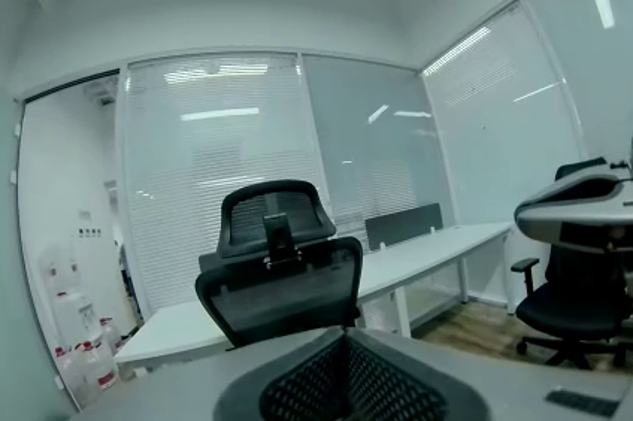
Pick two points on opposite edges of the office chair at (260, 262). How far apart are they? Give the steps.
True size: about 48.3 cm
Opposite edges: (199, 274), (359, 244)
Size in pixels = sqrt((359 - 199)^2 + (274 - 244)^2) = 163 px
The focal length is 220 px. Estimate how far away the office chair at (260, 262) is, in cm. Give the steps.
Depth = focal length * true size / size in pixels = 220 * 48.3 / 163 = 65.2 cm
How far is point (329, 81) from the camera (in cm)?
168.2
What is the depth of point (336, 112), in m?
1.69
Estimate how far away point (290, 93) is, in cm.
154.3
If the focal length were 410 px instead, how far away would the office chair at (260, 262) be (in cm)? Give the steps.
Depth = focal length * true size / size in pixels = 410 * 48.3 / 163 = 121.5 cm
